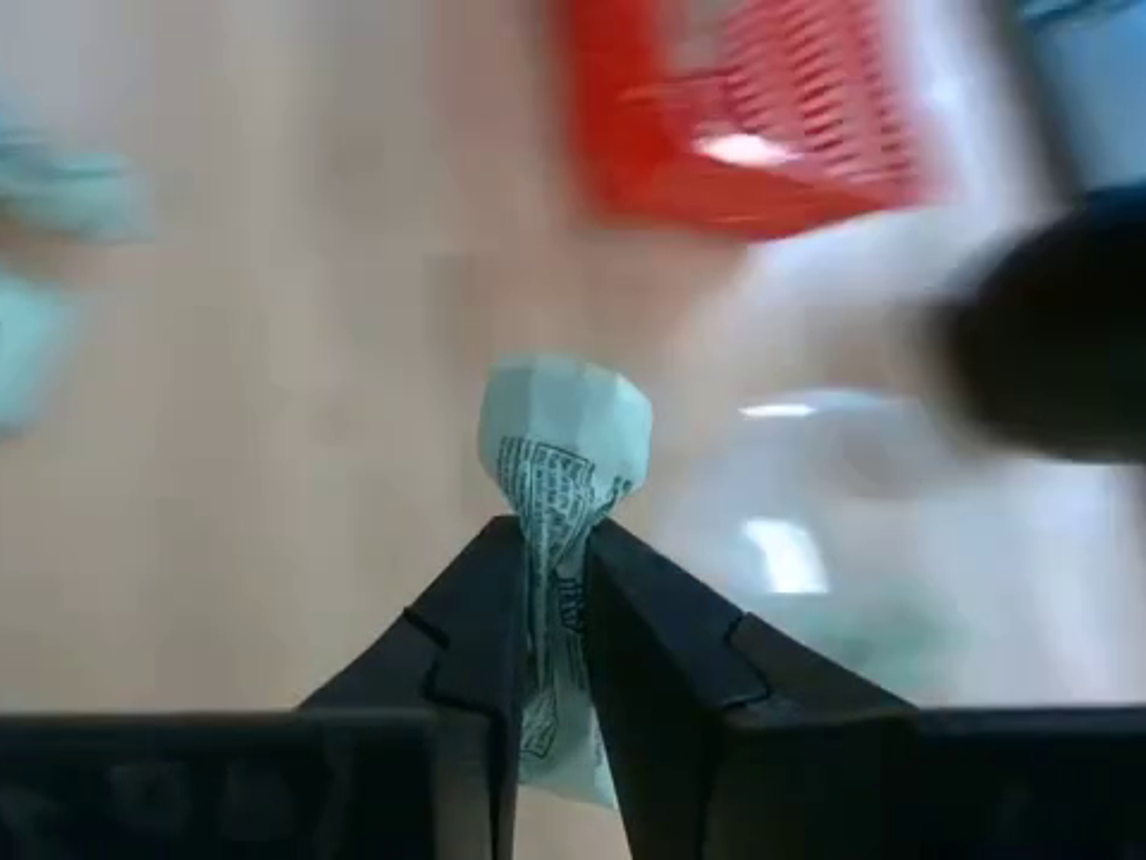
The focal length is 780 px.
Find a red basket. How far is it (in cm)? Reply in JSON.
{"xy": [741, 144], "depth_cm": 20.9}
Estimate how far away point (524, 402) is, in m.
0.112
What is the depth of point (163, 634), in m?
0.155
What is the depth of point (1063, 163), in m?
0.445
